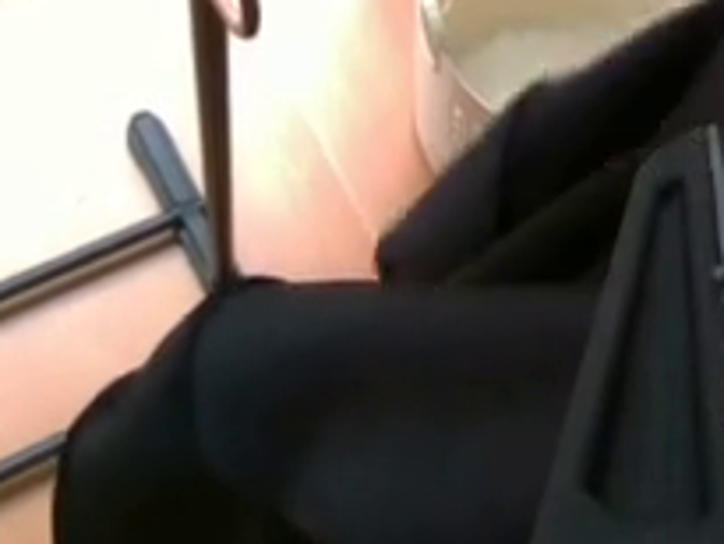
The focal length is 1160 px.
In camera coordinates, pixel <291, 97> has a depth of four feet.
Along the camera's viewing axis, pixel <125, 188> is four feet out.
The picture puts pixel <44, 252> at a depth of four feet.
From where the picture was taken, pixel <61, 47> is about four feet away.
